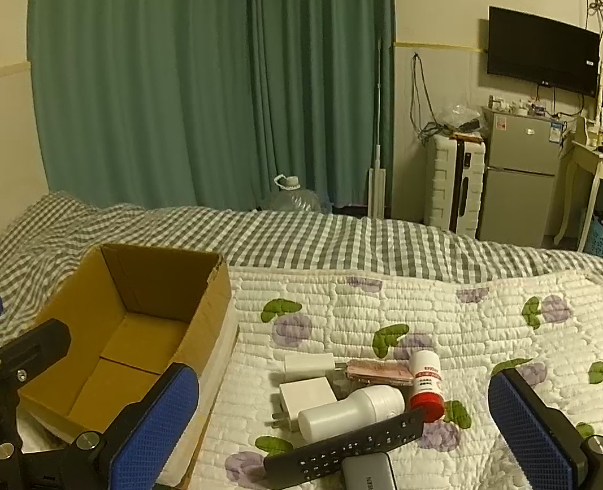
Point column 551, row 189 to the white suitcase at pixel column 459, row 186, how far, in cm? A rough figure will do. Answer in JSON.
Answer:
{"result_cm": 54}
Let me know the depth of the small fridge at pixel column 514, row 186. (Unit: cm) A rough figure will do. Answer in JSON.
Answer:
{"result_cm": 157}
ok so the black remote at pixel column 345, row 449 and the white suitcase at pixel column 459, row 186, which one is further away from the camera in this shot
Answer in JSON.
Answer:
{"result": "white suitcase"}
Range to the red-capped bottle at pixel column 425, row 384, in cm? A rough figure will do. Answer in JSON.
Answer:
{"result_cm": 31}
Give me the depth of the empty cardboard box at pixel column 130, row 332. (Unit: cm) A rough figure will do. Answer in JSON.
Answer:
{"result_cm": 41}
Compare the depth of the white bottle at pixel column 351, row 413 and point column 598, row 219; which is closer to the camera? Answer in JSON.
Answer:
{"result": "white bottle at pixel column 351, row 413"}
Which sits further from the lens, point column 576, row 262 or the floral quilt at pixel column 544, row 356? Answer in JSON.
Answer:
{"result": "point column 576, row 262"}
Do you think point column 146, row 148 or point column 421, row 439 is closer to the camera? Answer in JSON.
Answer:
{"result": "point column 421, row 439"}
